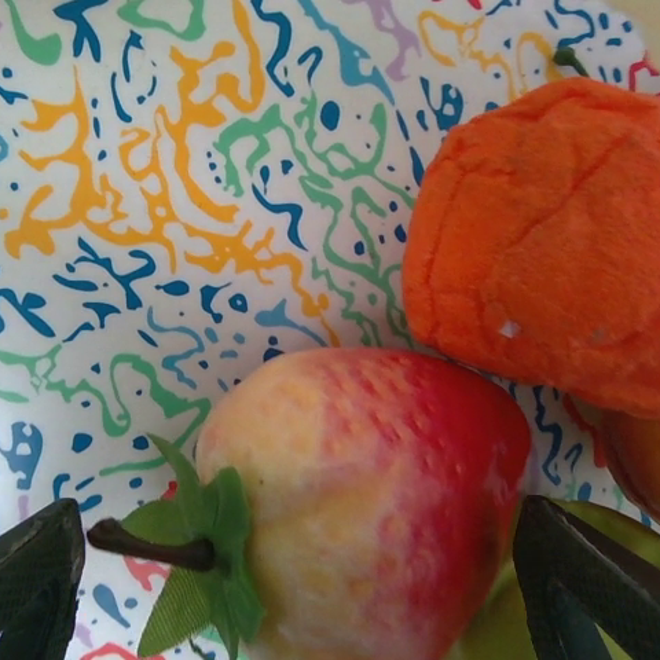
In image space, the end effector points at the green fruit after moving down.
From the viewpoint of this photo, the green fruit is 4 inches away.
